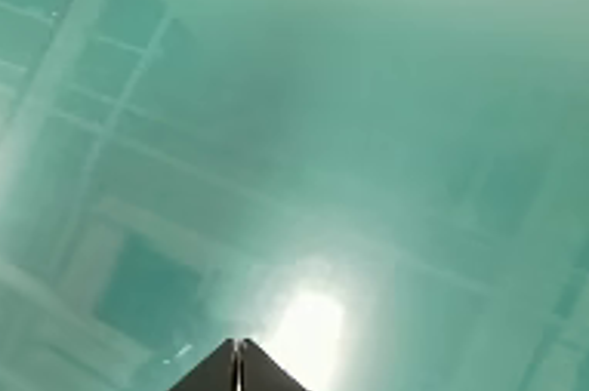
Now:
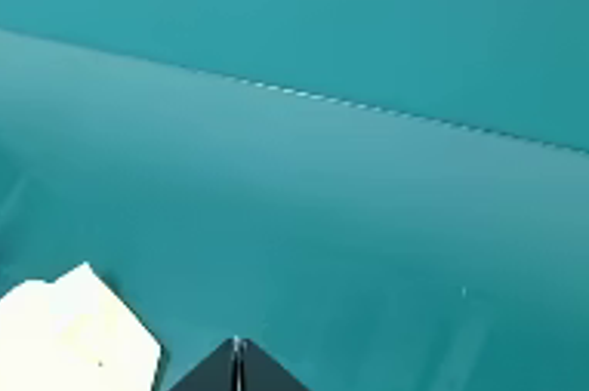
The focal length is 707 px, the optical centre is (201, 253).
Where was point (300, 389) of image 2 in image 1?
on the gripper
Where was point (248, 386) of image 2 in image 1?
on the gripper
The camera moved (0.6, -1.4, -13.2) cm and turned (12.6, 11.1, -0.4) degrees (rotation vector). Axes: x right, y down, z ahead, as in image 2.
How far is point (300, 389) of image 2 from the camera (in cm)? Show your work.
In image 1: it moves with the camera, so can't triangulate
Depth by eye ≈ 13.3 cm
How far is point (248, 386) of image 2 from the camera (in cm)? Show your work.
In image 1: it moves with the camera, so can't triangulate
Depth by eye ≈ 13.9 cm
